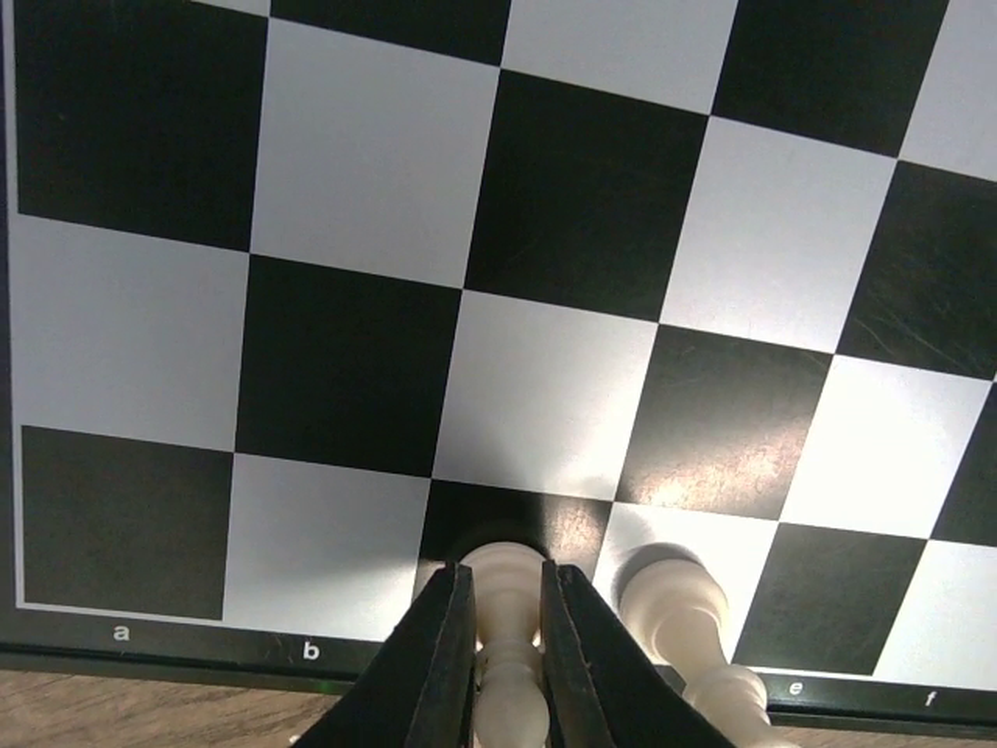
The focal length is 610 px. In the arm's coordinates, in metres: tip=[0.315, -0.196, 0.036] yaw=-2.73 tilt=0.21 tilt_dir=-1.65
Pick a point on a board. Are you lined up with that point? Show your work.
Board: pixel (385, 287)
Going straight down, the gripper lands at: (508, 601)
Gap right in the picture ≈ -0.017 m
Gap up in the picture ≈ 0.048 m
Picture right, in the arm's axes = (cos(yaw), sin(yaw)) = (cos(-2.73), sin(-2.73)) = (-0.916, -0.400)
Picture up, in the arm's axes = (-sin(yaw), cos(yaw)) = (0.400, -0.916)
Move = gap right × picture right + gap up × picture up = -0.017 × (-0.916, -0.400) + 0.048 × (0.400, -0.916) = (0.035, -0.037) m
New position = tip + move = (0.315, -0.196) + (0.035, -0.037) = (0.350, -0.233) m
Length of the move = √(0.035² + (-0.037)²) = 0.051 m
Lined up (within 0.02 m)? 0.051 ≥ 0.02, so no
